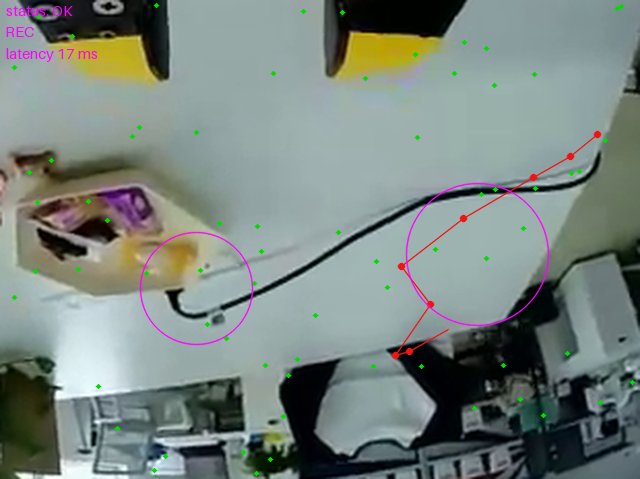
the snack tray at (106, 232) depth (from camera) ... 0.379m.
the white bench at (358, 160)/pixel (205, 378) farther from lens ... Pixel (205, 378).
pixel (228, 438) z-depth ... 2.804m.
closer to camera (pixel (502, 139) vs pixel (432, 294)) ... Pixel (502, 139).
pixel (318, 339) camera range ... 0.857m.
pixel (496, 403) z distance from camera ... 4.148m.
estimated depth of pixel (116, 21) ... 0.077m.
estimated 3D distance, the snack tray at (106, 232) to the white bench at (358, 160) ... 0.246m.
